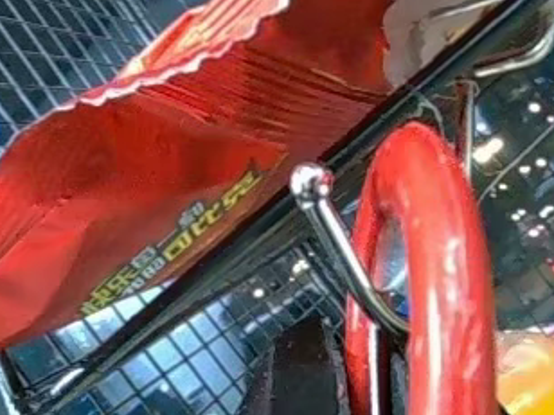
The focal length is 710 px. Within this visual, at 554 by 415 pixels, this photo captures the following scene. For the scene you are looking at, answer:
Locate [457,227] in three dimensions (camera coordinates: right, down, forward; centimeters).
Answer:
(1.5, 0.2, 5.7)

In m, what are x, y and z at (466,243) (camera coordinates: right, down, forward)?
(0.015, 0.003, 0.057)

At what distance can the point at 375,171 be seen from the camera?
0.067 m

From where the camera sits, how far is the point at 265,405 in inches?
2.72

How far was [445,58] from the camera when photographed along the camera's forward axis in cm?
12.9

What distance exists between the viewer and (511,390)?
8.11 inches

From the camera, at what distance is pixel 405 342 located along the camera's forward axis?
72 mm

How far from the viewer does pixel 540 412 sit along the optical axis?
0.661ft

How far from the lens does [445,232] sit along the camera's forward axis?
0.188 ft

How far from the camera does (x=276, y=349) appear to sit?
0.251 feet

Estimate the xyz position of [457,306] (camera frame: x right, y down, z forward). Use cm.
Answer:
(1.4, 0.8, 5.5)

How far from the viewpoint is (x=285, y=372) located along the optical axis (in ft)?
0.240
